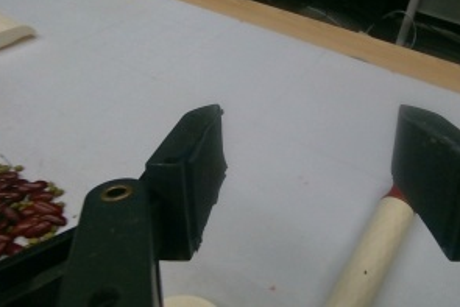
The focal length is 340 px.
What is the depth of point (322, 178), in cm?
25.5
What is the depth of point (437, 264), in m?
0.21
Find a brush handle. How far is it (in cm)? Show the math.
Location: (354, 292)
Edges: (356, 249), (389, 266)
Size in the image = √((389 - 356)² + (266 - 249)²) = 37 px
Physical size ≈ 2.2 cm
Depth = focal length · physical size / size in the image = 340 · 2.2 / 37 = 20.2 cm
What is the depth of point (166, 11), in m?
0.44
